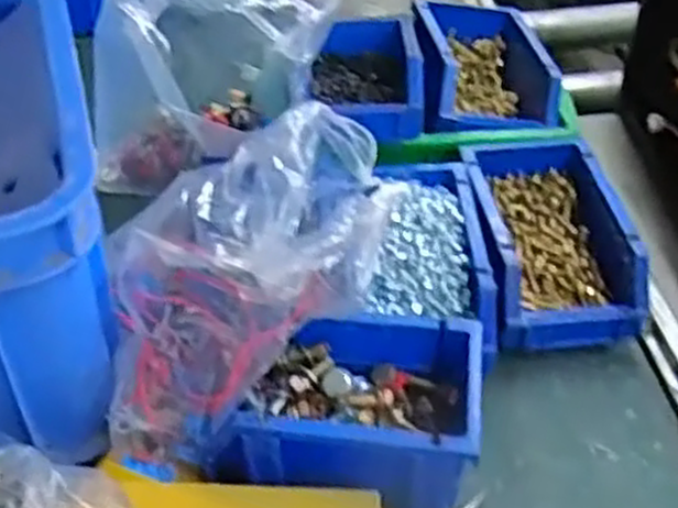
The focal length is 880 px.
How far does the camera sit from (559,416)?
1.894ft

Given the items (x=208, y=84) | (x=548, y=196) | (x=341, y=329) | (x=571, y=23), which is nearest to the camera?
(x=341, y=329)

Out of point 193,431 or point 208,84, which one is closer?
point 193,431

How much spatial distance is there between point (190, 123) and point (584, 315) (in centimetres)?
30.8

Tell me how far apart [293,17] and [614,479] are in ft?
1.220

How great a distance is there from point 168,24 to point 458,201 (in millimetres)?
278

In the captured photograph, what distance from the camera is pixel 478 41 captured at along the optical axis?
0.806m

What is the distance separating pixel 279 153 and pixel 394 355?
0.153 m

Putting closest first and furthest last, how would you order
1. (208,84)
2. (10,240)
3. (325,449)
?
(10,240), (325,449), (208,84)

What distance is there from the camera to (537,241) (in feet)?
2.122

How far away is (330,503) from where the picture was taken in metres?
0.500

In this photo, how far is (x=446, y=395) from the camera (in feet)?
1.786

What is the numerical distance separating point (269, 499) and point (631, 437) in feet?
0.775

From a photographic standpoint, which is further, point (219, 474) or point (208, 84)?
point (208, 84)

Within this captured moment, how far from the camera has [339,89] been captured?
723mm

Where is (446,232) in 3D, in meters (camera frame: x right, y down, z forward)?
(0.075, -0.015, 0.617)

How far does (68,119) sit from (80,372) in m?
0.155

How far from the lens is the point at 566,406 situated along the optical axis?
584mm

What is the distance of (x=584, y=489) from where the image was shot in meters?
0.536

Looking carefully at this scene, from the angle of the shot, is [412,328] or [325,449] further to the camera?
[412,328]

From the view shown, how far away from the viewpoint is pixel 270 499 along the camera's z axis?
50.3 cm

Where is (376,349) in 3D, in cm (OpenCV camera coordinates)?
(2.5, 6.2, 57.3)

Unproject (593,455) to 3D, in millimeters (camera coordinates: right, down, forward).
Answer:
(159, 126, 554)
